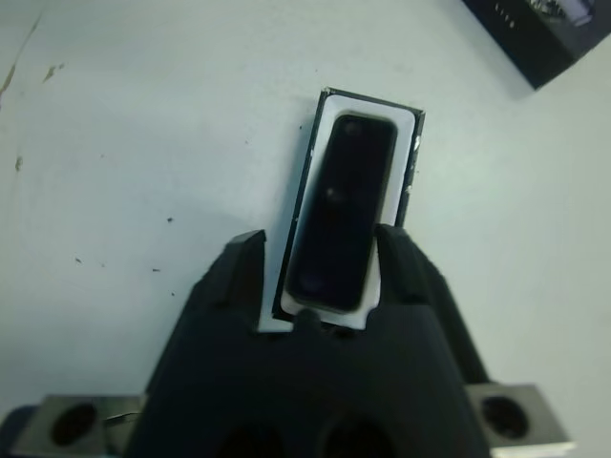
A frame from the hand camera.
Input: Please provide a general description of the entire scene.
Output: A dark gripper extends from the bottom of the view over a pale surface with a few marks and specks. A rectangular object with a white face and a dark, rounded central panel lies between its fingers. Part of another dark, box-like item is visible in the upper right corner.
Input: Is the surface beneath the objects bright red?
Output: No, it is pale, nearly white.
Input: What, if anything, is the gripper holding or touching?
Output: The gripper's fingers are at either side of a rectangular black-and-white object, though it is unclear whether they are firmly gripping it.
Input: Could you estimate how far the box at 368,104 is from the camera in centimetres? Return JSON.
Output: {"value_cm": 12.7}
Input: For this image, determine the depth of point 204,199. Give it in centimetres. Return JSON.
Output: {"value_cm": 14.0}
